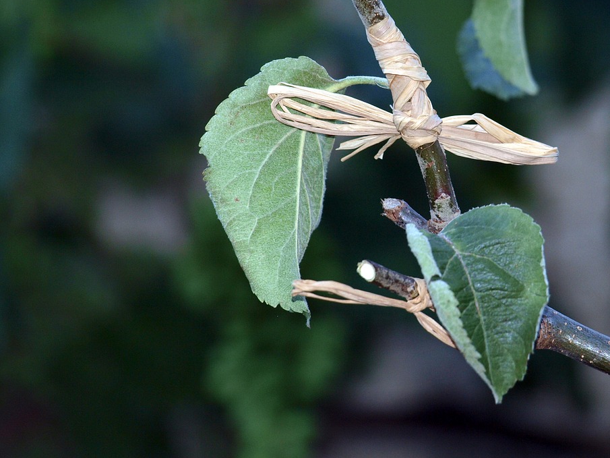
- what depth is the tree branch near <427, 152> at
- 30.7 centimeters
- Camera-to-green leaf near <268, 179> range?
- 31.7 centimeters
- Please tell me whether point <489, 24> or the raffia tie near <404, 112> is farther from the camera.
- Point <489, 24>
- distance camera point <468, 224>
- 29.7 centimeters
